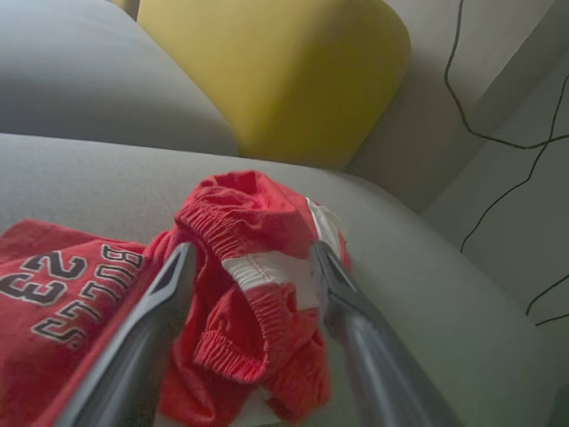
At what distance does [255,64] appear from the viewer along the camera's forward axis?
64.2cm

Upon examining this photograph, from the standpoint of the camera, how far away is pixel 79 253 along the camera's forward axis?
148 mm

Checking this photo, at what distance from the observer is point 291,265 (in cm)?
16.5

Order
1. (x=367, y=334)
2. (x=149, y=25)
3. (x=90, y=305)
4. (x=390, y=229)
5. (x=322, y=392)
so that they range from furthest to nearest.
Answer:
(x=149, y=25) > (x=390, y=229) > (x=322, y=392) > (x=90, y=305) > (x=367, y=334)

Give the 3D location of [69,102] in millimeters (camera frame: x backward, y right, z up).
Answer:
(-404, -325, 170)

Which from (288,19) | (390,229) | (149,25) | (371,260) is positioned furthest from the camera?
(149,25)

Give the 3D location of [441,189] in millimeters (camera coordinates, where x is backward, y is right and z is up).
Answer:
(-820, 416, 63)

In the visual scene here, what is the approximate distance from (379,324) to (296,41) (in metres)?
0.62

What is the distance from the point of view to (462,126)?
68.1 centimetres

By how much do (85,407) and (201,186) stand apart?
17.6cm

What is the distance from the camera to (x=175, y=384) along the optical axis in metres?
0.13

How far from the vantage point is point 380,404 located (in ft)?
0.19

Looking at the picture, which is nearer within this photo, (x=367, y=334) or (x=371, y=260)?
(x=367, y=334)

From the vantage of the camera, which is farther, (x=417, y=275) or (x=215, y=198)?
(x=417, y=275)

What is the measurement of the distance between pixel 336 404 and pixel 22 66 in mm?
583

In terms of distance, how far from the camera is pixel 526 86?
70.9 centimetres

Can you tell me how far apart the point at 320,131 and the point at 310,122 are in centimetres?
4.0

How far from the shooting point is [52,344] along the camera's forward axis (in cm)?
10.8

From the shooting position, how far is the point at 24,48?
1.392ft

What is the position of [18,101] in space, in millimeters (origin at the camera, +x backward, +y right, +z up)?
(-357, -368, 157)

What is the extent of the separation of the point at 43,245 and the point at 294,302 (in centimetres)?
15.6

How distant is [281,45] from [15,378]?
646 mm

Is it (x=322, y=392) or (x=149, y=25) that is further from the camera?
(x=149, y=25)
